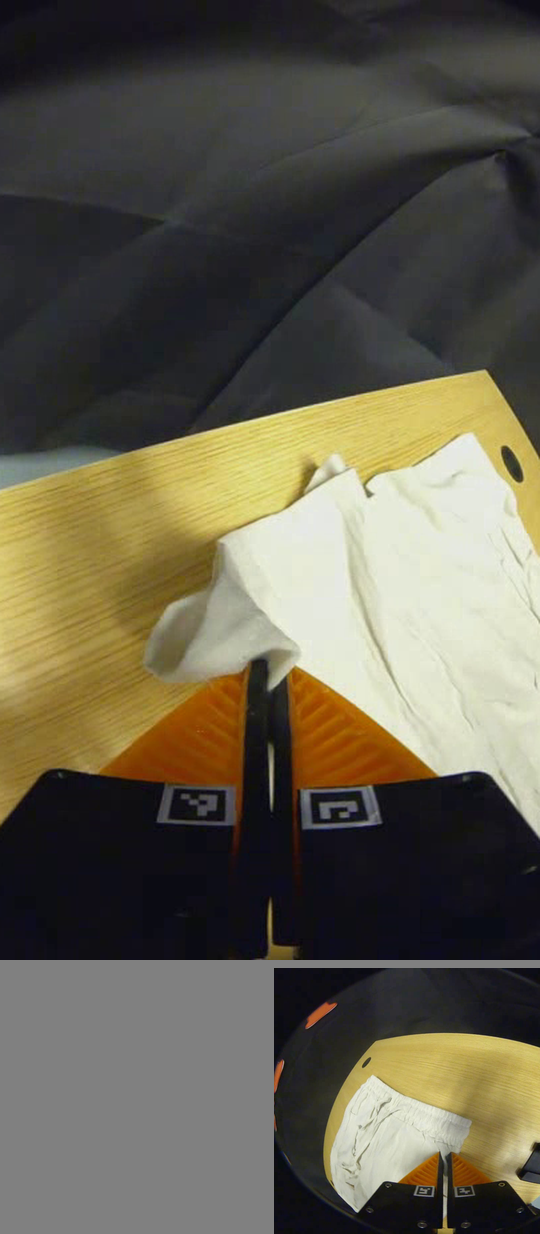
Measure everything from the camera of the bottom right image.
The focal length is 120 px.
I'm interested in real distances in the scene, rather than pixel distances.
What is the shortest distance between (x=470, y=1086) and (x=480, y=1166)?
0.129m

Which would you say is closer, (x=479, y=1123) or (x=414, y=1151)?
(x=479, y=1123)

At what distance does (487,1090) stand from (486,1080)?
0.020m

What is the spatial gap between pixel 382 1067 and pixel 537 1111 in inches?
14.24

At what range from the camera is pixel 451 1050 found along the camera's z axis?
0.207 m

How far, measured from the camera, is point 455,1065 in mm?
184

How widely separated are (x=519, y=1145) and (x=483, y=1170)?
5.8 cm

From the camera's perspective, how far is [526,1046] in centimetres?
10.6

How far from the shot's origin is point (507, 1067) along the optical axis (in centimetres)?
12.4

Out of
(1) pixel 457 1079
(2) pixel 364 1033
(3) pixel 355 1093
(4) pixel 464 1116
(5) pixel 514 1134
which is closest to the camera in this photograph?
(5) pixel 514 1134

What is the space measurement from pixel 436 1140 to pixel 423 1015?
656mm

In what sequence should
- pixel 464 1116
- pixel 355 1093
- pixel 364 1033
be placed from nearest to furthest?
pixel 464 1116 < pixel 355 1093 < pixel 364 1033

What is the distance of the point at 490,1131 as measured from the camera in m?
0.113

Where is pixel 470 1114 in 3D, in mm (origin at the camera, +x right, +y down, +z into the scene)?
(81, 21, 138)

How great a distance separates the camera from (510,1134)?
0.308 feet

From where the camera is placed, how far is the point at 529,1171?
5.1 cm

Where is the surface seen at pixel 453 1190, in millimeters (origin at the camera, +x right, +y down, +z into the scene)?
(25, 72, 56)

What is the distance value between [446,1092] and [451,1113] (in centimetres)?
4.3

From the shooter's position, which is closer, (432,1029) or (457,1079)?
(457,1079)

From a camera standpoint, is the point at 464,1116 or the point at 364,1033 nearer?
the point at 464,1116

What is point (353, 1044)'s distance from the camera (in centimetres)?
47.4

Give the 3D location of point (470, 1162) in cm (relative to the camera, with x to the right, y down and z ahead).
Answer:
(7.2, 8.9, 11.2)

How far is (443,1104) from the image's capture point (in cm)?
16.8
